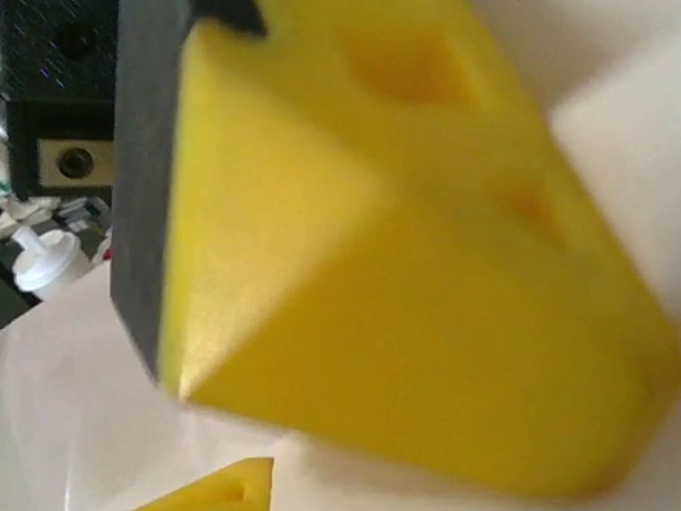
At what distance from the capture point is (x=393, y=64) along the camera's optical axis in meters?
0.05

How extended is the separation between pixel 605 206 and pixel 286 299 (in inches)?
0.94

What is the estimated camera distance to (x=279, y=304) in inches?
1.78

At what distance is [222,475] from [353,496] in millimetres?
29

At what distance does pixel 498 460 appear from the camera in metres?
0.05

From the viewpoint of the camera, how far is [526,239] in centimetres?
4.3

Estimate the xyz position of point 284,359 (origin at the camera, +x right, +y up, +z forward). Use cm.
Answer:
(-0.4, -0.8, 4.7)

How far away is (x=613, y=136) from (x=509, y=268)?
0.02 metres

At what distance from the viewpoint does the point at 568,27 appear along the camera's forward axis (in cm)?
5.7

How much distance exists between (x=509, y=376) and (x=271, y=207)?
19mm

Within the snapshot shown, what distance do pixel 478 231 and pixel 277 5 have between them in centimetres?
2.3

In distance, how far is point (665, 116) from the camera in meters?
0.05

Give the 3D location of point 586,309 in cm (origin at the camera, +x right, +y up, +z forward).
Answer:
(1.5, -0.3, 4.1)

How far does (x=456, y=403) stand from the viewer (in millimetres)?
45

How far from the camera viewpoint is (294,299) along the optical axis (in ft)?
0.15

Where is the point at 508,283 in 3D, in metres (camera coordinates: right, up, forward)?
(0.010, -0.002, 0.041)

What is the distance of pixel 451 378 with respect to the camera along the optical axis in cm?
4.4
